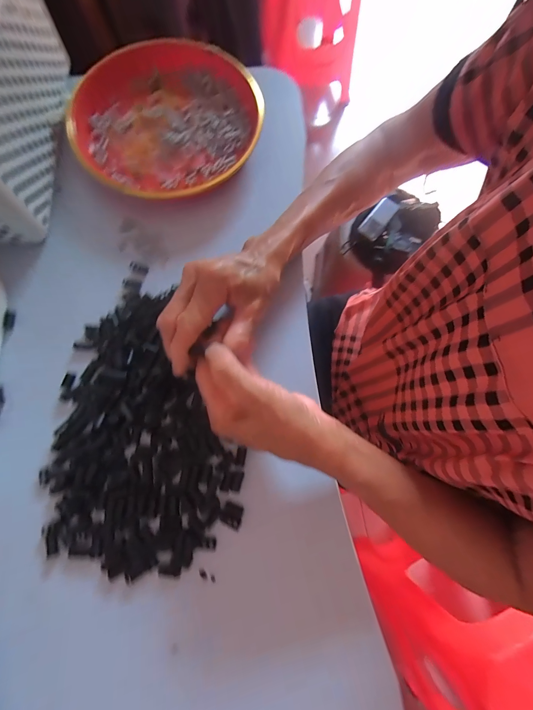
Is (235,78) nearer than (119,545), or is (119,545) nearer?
(119,545)

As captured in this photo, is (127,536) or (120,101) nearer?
(127,536)

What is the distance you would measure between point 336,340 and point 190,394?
239 mm

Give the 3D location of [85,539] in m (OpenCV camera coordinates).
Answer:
(-0.157, 0.160, 0.260)

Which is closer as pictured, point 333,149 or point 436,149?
point 436,149

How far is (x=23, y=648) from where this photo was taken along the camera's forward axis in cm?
25.1

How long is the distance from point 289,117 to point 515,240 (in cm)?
56.4

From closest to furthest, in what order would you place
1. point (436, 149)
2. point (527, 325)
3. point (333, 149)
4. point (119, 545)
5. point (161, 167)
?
point (527, 325)
point (119, 545)
point (436, 149)
point (161, 167)
point (333, 149)

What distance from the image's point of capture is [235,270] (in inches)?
9.57

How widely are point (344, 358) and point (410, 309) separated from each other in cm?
13.6

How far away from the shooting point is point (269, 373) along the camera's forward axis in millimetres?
311

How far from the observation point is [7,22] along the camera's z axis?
29.5cm

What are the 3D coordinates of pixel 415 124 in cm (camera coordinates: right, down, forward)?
(14.9, -23.0, 29.9)

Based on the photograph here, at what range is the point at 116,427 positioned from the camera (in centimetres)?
28.2

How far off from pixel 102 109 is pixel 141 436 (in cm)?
40.9

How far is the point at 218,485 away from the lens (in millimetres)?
272

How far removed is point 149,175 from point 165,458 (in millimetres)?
325

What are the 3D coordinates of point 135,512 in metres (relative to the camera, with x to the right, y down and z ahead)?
(-0.116, 0.140, 0.266)

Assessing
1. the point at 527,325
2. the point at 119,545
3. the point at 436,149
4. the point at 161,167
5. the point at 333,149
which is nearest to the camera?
the point at 527,325

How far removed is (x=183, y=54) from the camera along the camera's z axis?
382mm

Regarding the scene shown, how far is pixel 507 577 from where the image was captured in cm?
22.7

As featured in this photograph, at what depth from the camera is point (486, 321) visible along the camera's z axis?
187mm

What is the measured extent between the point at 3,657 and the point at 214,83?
0.61m
